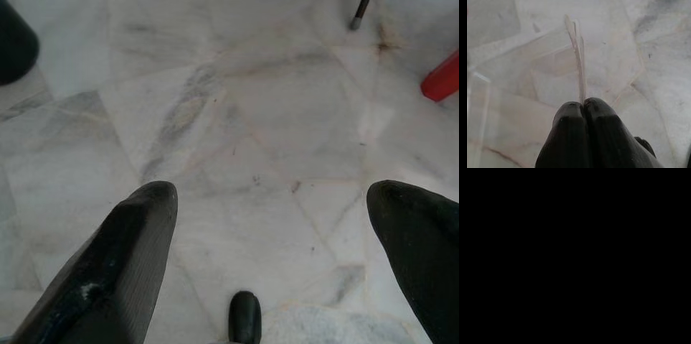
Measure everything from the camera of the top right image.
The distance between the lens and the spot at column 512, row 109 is 70.2 cm.
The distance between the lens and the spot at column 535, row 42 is 72.1 cm.
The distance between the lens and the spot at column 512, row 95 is 71.6 cm.
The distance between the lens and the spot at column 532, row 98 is 69.8 cm.
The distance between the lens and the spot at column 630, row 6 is 69.8 cm.
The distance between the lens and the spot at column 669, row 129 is 63.3 cm.
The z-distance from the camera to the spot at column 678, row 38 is 67.4 cm.
